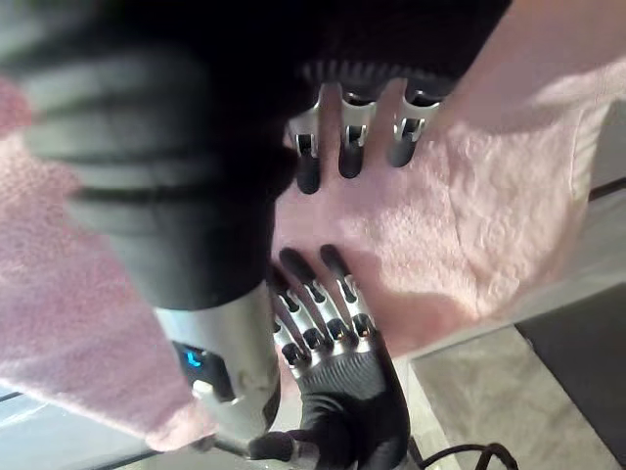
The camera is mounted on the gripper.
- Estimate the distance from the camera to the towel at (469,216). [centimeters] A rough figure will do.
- 22 centimeters
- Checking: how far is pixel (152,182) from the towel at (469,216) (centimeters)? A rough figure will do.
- 23 centimeters
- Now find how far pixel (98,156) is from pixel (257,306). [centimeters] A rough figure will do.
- 5 centimeters
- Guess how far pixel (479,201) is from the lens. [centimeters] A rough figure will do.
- 22 centimeters
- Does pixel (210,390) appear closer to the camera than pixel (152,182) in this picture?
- nope
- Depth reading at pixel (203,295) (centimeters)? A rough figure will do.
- 7 centimeters
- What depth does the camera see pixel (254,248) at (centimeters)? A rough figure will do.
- 7 centimeters
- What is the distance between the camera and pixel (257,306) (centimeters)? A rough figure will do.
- 9 centimeters
